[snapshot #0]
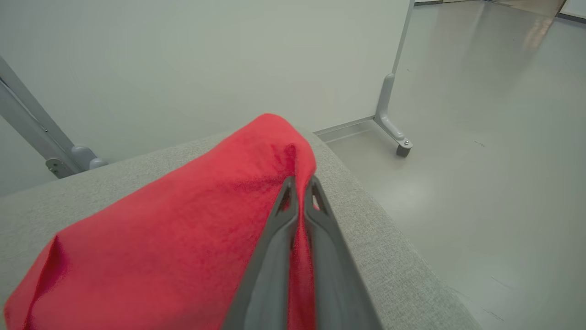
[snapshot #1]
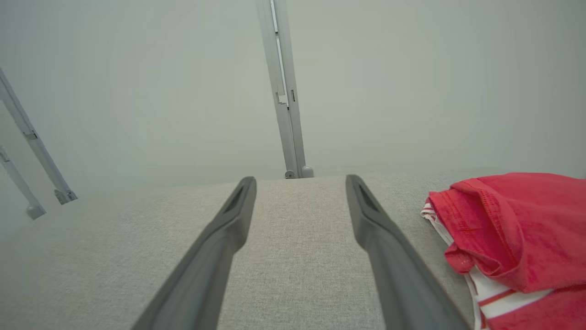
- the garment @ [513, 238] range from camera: 16.7 cm
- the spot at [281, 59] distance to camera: 66.1 cm
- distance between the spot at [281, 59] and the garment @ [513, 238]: 64.8 cm
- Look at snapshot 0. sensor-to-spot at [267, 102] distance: 69.9 cm
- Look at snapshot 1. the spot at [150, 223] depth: 37.9 cm
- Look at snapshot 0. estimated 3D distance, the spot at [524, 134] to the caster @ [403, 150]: 52.6 cm
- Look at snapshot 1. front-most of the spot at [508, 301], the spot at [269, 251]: the spot at [508, 301]
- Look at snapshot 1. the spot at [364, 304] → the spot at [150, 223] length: 35.4 cm
